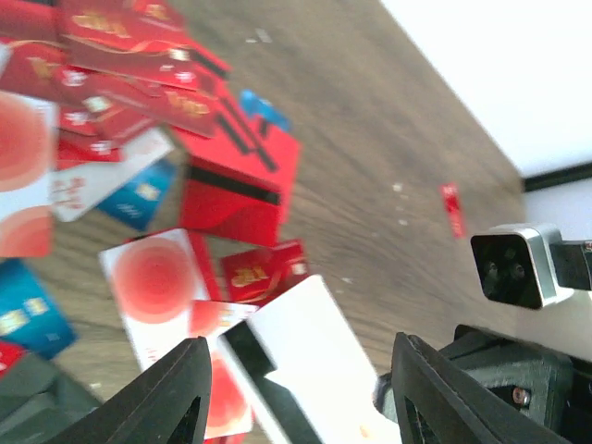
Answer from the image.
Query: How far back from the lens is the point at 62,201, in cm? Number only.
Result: 20.0
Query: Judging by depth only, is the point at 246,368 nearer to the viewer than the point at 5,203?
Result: Yes.
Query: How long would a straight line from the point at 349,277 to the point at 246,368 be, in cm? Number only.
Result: 21.8
